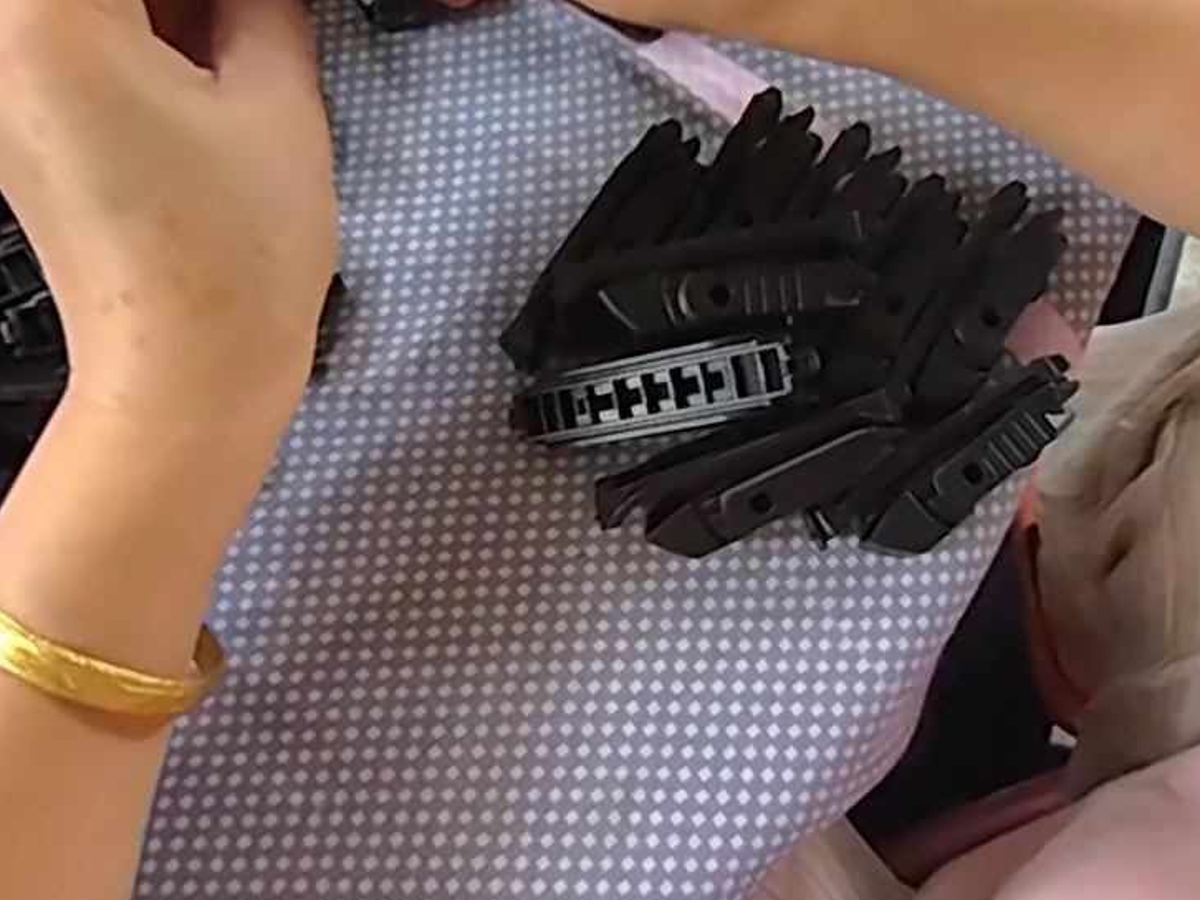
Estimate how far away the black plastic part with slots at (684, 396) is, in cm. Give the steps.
Edges: (510, 417), (819, 367)
Real span ≈ 7.7 cm
Span in pixels = √((819 - 510)² + (417 - 367)²) = 313 px
Focal length ≈ 1020 px
Distance from the camera = focal length · real span / span in pixels = 1020 · 7.7 / 313 = 25.1 cm
